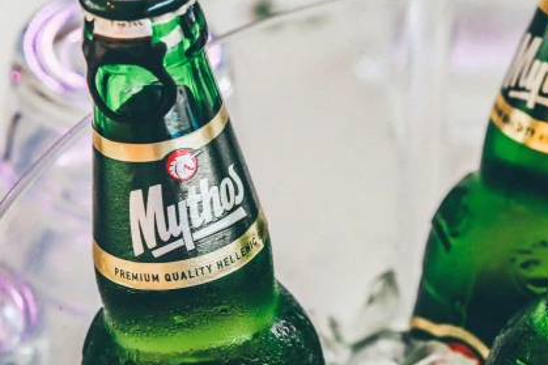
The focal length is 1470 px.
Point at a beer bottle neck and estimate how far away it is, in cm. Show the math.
Pixel: (171, 194)
Endpoints: (143, 24), (200, 351)
Apparent size = √((200 − 143)² + (351 − 24)²) = 332 px
Actual size ≈ 8.2 cm
Depth = focal length × actual size ÷ apparent size = 1470 × 8.2 ÷ 332 = 36.3 cm
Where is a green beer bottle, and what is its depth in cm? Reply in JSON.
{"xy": [194, 338], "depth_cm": 38.4}
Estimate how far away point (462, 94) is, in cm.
56.8
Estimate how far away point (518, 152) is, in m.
0.443
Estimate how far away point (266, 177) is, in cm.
49.0
